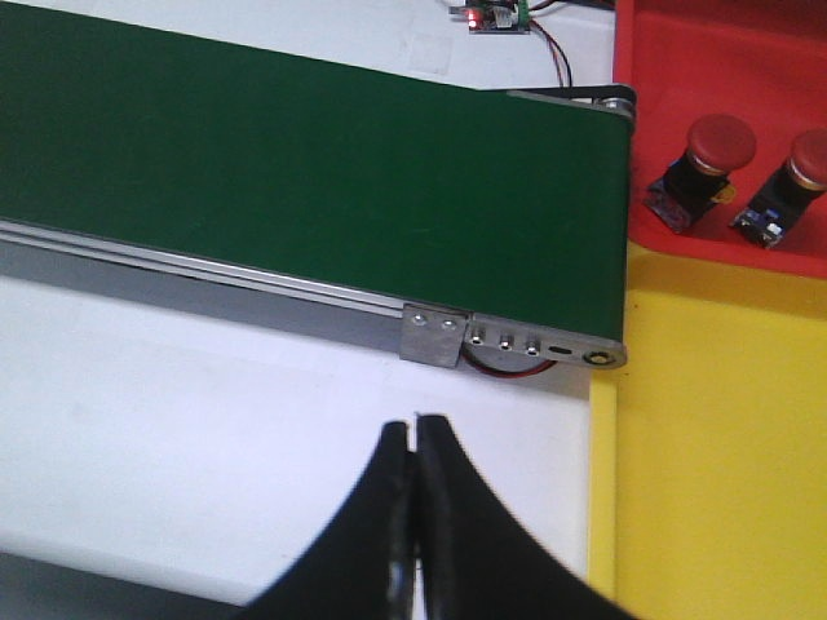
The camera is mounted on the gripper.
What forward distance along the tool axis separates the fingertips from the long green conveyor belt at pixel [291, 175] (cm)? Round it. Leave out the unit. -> 25
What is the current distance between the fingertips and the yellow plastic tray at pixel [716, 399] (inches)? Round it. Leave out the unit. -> 12
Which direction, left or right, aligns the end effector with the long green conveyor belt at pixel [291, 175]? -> left
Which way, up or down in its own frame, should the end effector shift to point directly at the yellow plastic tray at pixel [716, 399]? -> down
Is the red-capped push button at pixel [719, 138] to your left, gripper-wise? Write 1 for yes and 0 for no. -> 0
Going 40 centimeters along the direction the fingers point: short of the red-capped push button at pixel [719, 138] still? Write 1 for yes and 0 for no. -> 0
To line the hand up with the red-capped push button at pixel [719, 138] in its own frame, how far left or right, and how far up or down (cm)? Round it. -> 17 right; 3 up
